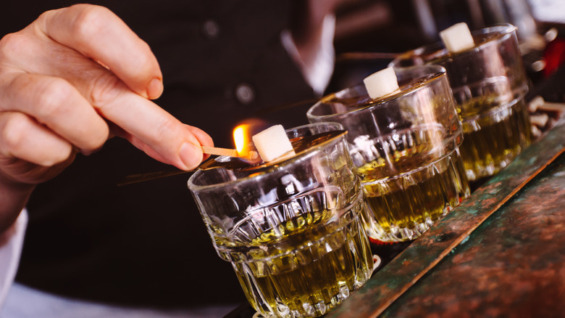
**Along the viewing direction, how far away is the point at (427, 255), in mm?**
about 321 mm

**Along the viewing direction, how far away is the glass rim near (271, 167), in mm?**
about 308 mm

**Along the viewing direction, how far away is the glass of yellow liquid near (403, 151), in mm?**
about 373 mm

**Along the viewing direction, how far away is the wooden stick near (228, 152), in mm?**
about 339 mm

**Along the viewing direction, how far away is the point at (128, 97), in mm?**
about 340 mm

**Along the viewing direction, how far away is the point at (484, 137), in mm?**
about 423 mm

